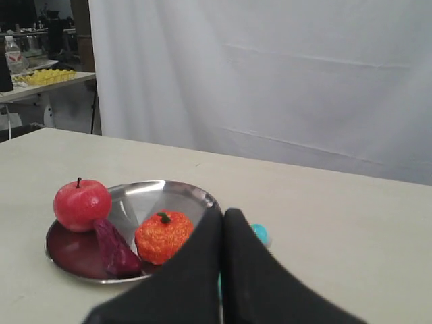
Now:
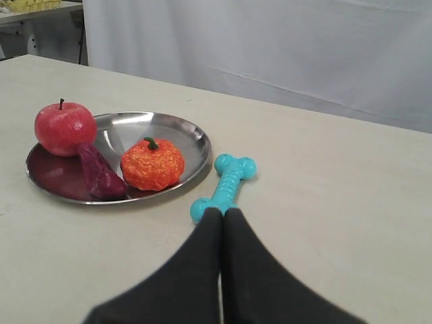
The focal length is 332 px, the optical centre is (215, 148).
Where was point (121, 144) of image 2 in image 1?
[135, 216]
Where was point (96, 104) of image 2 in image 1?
[109, 173]
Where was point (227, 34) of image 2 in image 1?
[231, 96]
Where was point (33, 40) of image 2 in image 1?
[49, 109]
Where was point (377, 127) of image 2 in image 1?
[384, 182]
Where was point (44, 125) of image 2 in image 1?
[62, 203]
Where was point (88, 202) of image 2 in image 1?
[104, 281]
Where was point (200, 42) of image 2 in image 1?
[206, 104]
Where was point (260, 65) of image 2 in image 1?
[265, 123]
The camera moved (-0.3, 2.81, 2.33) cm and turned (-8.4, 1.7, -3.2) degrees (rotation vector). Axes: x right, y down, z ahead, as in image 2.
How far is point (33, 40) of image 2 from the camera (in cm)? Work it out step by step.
In image 1: (49, 109)
Lens distortion: small
Corrected for the turn = (49, 109) rotated by (8.4, -1.7, 3.2) degrees = (35, 47)
Parallax in y = 47 − 40 = 7 px, too small to triangulate
Depth by eye ≈ 172.3 cm
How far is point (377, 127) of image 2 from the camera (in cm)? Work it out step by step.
In image 1: (384, 182)
Lens distortion: small
Corrected for the turn = (384, 182) rotated by (8.4, -1.7, 3.2) degrees = (370, 142)
Parallax in y = 142 − 127 = 15 px
Pixels from centre = 142 − 148 = -6 px
Depth = (focal length × move down − pixels from centre × move ahead) / parallax = (332 × 2.81 − (-6) × 2.33) / 15 = (932.92 − (-13.98)) / 15 = 946.9 / 15 = 63.1 cm
